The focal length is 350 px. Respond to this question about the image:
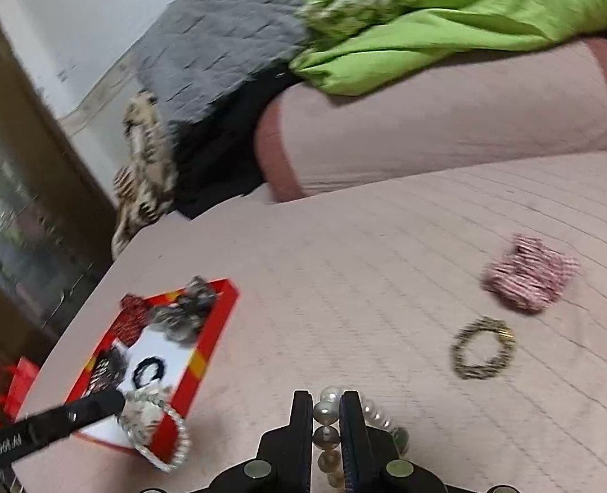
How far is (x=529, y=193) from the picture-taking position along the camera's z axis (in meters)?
0.394

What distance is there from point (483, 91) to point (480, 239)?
0.293 meters

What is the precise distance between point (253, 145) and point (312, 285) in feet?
1.490

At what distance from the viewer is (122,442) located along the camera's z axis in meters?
0.329

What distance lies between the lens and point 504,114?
0.475 metres

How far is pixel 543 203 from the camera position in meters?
0.364

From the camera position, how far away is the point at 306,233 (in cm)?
55.0

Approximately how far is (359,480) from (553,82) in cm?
62.8

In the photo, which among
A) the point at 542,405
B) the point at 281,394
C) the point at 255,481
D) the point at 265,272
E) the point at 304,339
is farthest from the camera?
the point at 265,272

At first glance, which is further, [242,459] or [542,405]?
[242,459]

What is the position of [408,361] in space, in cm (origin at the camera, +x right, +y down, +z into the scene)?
(9.3, 10.0, 28.3)

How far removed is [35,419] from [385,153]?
61.2 centimetres

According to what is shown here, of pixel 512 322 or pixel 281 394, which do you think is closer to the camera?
pixel 512 322

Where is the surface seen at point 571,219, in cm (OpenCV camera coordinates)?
(31.3, -4.9, 31.9)

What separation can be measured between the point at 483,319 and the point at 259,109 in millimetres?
643

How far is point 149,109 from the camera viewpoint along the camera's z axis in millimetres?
869

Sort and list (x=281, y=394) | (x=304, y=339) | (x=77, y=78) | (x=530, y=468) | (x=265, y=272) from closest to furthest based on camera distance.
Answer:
(x=530, y=468) < (x=281, y=394) < (x=304, y=339) < (x=265, y=272) < (x=77, y=78)

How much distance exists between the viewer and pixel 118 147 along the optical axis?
1.208 metres

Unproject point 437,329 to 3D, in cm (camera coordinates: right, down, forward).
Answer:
(12.5, 7.4, 29.7)

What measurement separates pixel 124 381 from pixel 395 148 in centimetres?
58.2

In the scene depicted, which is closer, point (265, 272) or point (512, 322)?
point (512, 322)

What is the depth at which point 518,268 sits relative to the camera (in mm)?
274

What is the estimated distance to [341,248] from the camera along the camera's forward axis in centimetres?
47.0
